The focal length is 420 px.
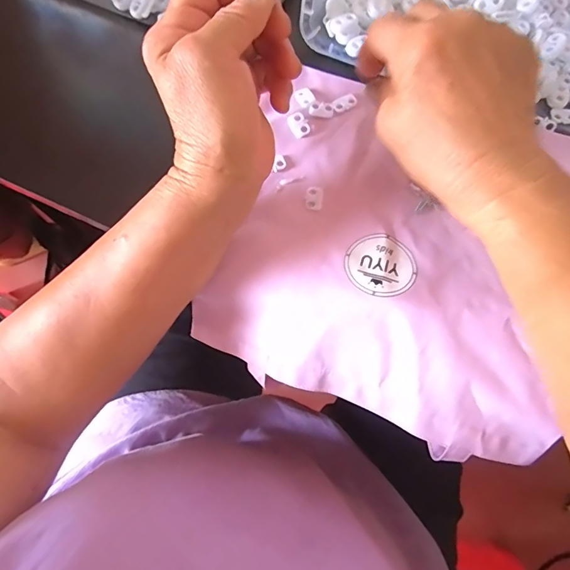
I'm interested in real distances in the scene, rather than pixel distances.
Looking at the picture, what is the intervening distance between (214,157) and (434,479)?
1.454 feet

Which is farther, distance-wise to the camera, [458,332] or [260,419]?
[260,419]

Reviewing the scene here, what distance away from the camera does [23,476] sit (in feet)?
0.807

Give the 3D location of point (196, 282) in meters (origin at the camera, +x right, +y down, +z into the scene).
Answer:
(-0.057, -0.002, 0.269)

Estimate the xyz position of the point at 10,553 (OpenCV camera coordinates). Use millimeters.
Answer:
(-120, 118, 183)

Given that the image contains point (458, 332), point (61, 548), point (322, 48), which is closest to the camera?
point (61, 548)

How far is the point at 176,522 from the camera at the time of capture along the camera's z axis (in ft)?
0.737

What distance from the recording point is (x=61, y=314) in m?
0.249

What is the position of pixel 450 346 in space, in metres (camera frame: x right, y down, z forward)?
(0.103, 0.038, 0.260)

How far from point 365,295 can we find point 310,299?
3.6 cm

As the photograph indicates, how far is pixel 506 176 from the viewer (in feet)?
0.647

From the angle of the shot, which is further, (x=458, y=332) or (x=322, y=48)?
(x=322, y=48)

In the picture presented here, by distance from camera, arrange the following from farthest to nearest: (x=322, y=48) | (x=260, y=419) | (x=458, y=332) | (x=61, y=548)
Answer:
(x=260, y=419), (x=322, y=48), (x=458, y=332), (x=61, y=548)

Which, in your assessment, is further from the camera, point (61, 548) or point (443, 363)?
point (443, 363)

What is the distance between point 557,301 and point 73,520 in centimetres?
25.1

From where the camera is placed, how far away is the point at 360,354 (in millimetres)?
278

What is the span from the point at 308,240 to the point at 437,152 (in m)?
0.106

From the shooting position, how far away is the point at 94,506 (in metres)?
0.214

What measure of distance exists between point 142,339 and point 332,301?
127 millimetres

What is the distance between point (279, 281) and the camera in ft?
0.918

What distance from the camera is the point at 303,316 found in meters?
0.278

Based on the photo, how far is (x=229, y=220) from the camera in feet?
0.817

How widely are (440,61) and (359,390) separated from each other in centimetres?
20.0
